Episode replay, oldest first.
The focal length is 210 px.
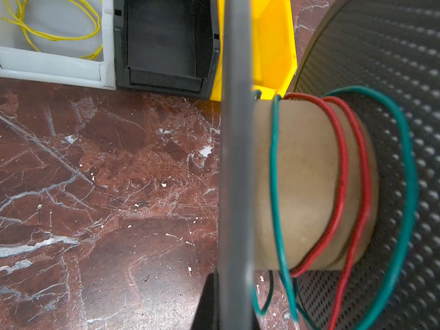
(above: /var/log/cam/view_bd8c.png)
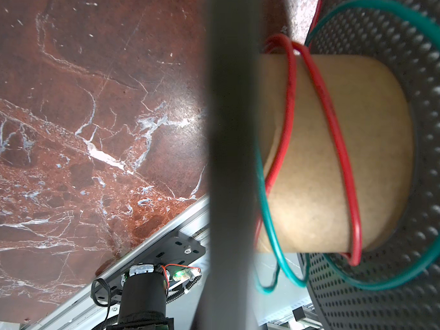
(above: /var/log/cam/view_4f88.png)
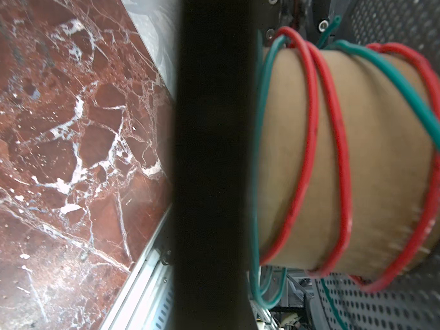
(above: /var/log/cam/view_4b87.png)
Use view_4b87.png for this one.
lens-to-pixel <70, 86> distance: 37.0 centimeters.
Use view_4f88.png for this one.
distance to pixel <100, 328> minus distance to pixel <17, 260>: -21.7 centimeters.
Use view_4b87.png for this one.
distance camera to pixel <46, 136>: 32.3 centimeters.
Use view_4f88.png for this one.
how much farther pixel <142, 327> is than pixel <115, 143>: 4.5 centimeters.
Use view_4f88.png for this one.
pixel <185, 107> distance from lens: 19.8 centimeters.
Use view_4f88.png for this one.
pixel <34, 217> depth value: 24.9 centimeters.
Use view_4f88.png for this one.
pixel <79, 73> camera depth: 16.9 centimeters.
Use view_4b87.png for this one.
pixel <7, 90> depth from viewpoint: 29.3 centimeters.
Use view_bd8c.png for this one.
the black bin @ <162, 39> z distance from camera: 32.6 centimeters.
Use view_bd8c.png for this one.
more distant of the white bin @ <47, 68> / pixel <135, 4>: Pixel <135, 4>.
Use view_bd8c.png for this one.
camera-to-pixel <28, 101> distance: 26.0 centimeters.
